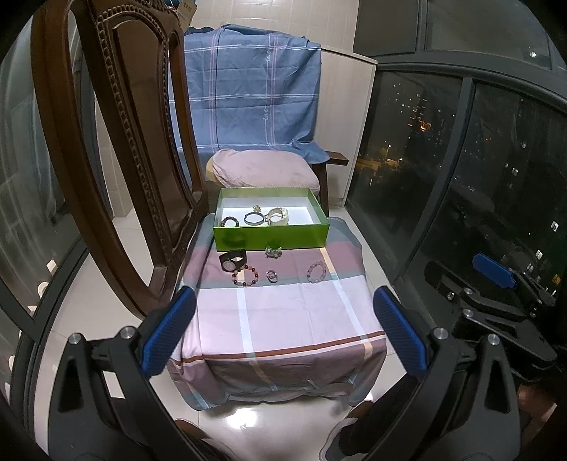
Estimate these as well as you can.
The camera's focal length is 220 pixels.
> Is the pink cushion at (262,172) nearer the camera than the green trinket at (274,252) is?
no
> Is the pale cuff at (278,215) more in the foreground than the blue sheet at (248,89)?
yes
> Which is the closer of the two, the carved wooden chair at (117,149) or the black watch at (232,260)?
the carved wooden chair
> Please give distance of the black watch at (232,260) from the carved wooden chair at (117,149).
33.6 cm
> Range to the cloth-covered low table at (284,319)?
37.7 cm
